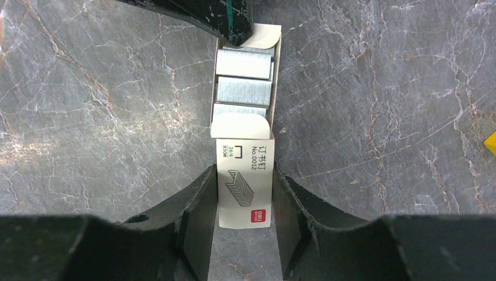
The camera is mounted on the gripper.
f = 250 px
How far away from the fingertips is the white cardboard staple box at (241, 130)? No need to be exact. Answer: It's 3 centimetres.
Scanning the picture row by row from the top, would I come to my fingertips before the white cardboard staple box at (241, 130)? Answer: No.
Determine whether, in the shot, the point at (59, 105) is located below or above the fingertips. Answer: In the shot, the point at (59, 105) is above the fingertips.
